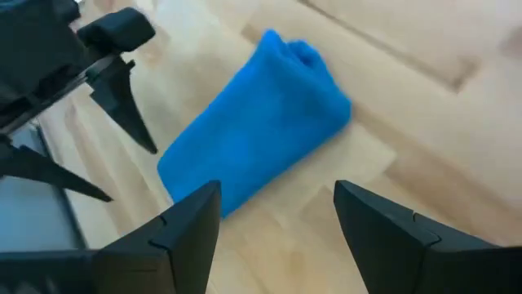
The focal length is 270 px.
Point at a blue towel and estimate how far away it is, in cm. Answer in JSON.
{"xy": [278, 111], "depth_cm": 16.8}
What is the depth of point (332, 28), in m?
0.18
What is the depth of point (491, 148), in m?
0.13
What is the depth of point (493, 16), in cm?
13.4
